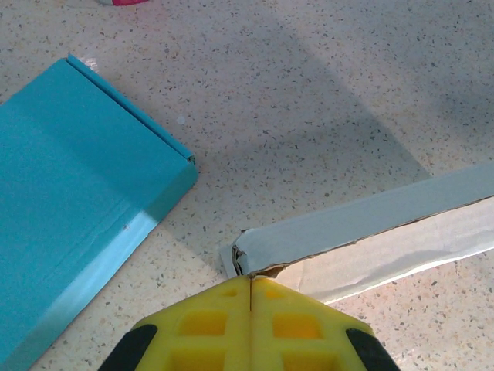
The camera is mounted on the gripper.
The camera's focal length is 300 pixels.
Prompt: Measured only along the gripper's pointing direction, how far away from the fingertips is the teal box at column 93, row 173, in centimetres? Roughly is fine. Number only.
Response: 12

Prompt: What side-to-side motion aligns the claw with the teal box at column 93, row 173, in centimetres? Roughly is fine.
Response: left 11

